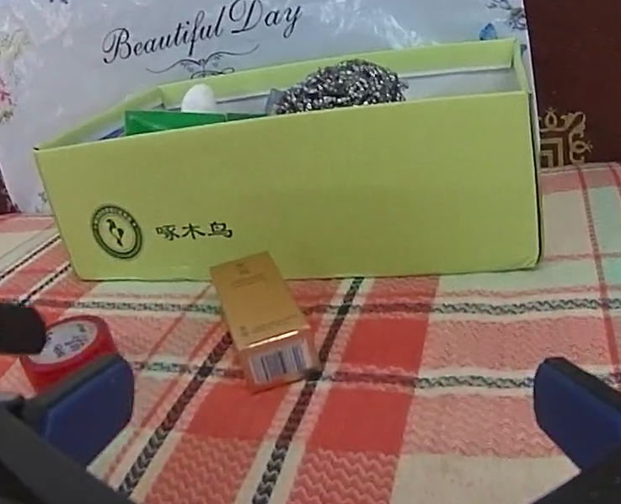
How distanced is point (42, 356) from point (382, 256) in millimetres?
172

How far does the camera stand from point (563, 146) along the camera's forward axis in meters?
0.418

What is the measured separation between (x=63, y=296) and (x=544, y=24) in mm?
361

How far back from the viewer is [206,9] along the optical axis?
0.443 meters

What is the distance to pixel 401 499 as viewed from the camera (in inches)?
7.34

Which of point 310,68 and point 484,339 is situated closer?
point 484,339

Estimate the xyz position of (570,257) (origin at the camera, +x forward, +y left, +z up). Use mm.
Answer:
(296, -130, -4)

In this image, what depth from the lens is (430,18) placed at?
40.4 cm

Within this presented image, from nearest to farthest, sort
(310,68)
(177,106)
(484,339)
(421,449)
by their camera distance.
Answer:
(421,449) → (484,339) → (310,68) → (177,106)

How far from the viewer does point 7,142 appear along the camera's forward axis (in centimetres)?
54.4

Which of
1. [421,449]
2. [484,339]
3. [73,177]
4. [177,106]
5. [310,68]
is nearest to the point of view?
[421,449]

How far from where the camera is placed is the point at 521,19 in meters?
0.388

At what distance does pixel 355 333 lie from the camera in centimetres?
27.7

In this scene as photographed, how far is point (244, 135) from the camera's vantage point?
30.1 cm

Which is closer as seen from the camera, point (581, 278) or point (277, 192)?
point (581, 278)

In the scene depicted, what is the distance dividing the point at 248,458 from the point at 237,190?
0.483 feet

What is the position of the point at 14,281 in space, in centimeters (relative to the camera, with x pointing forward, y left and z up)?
(39.6, 20.2, -2.3)

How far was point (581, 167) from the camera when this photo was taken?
39.7cm

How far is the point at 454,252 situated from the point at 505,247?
0.083 ft

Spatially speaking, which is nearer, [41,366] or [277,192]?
[41,366]

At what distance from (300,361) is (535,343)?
0.097 meters

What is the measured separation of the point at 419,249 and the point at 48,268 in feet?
0.837

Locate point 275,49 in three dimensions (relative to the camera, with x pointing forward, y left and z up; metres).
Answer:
(0.442, 0.026, 0.148)
